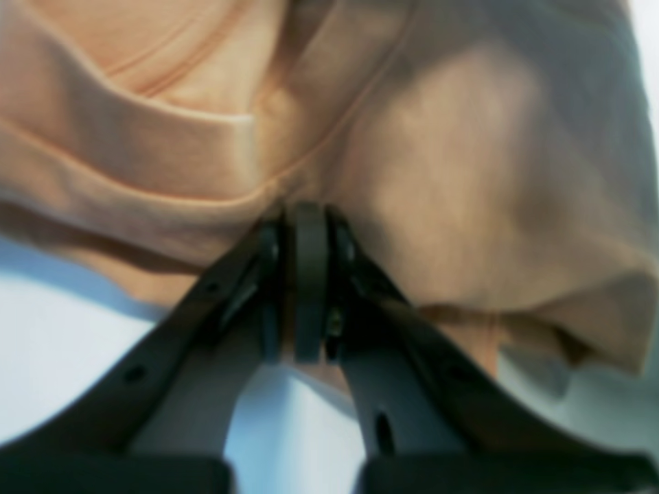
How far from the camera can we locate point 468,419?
0.05m

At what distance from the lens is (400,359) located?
0.225ft

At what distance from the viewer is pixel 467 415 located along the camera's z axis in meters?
0.06

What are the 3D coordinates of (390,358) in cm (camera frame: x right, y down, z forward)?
(1.2, 2.2, 7.3)

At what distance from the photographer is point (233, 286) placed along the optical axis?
8.0cm

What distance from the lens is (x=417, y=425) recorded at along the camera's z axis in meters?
0.06

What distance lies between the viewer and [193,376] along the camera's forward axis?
2.54 inches

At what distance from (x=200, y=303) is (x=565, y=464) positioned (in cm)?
6.3

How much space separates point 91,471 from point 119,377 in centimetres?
2.3

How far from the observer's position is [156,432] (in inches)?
2.09

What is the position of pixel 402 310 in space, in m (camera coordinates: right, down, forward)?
(0.015, 0.013, 0.077)

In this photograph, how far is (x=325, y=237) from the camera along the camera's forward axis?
0.315 feet

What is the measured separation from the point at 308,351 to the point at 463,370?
44mm

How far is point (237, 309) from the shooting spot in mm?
79

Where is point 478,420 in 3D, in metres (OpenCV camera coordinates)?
(0.021, 0.025, 0.054)
